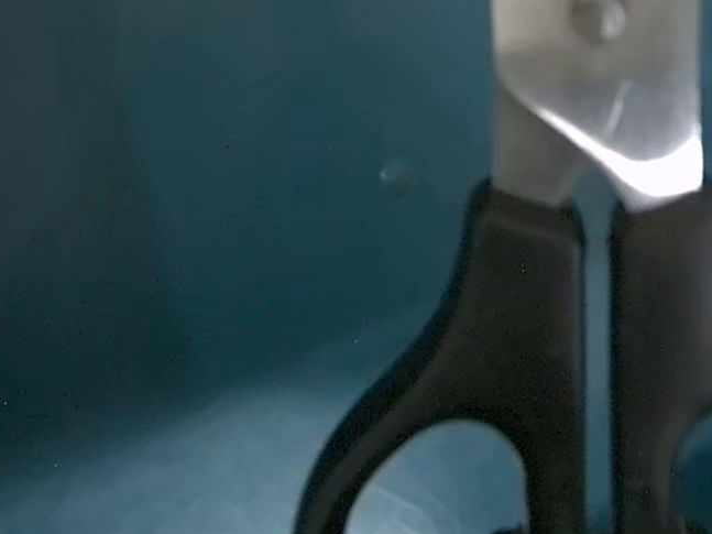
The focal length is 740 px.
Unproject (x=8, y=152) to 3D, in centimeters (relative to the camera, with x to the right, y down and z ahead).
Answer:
(-4.1, -1.5, 11.0)

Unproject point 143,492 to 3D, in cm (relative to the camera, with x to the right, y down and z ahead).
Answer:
(-2.7, 2.8, 12.3)

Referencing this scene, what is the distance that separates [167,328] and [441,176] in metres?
0.043

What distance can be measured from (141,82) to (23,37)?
0.53 inches

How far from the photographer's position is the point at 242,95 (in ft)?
0.373

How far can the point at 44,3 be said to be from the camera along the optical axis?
107 millimetres

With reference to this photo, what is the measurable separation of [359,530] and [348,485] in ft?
0.188

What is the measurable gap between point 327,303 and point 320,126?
0.026 meters

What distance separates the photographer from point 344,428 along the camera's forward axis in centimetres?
7.9

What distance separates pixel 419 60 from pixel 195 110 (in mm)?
33

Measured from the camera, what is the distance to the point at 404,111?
0.119 meters

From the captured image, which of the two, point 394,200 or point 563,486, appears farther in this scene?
point 394,200

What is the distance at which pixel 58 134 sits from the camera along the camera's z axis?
0.110 m

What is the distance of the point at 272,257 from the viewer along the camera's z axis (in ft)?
0.392

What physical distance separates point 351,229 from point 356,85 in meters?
0.021

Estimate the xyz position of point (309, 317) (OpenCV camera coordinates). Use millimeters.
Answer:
(-6, 7, 123)

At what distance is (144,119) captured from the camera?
11.2cm

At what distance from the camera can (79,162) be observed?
11.2cm

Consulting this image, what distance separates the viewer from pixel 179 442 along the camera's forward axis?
0.123 metres

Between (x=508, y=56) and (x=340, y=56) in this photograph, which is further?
(x=340, y=56)
